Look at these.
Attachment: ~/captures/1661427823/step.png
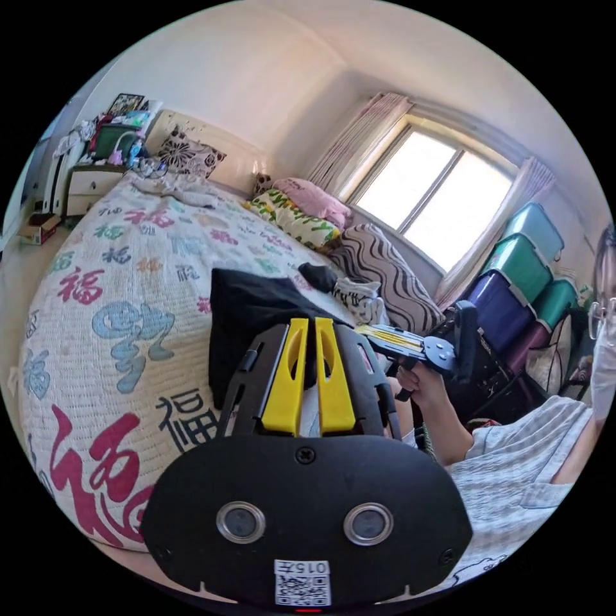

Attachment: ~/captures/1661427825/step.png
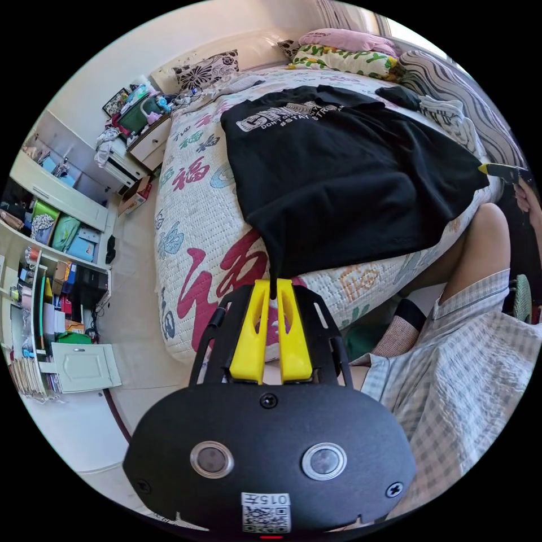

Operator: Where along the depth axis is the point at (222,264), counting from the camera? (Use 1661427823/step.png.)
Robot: 1.5 ft
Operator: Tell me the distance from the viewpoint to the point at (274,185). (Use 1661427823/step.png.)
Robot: 5.1 ft
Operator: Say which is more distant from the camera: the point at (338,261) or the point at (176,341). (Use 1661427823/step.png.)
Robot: the point at (338,261)
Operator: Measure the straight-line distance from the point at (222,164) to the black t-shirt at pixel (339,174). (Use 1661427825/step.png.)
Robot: 0.8 ft
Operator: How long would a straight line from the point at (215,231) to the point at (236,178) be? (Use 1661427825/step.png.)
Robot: 0.4 ft
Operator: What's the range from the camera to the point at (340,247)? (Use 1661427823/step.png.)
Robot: 4.7 ft
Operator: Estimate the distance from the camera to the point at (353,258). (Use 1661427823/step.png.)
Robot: 4.0 ft
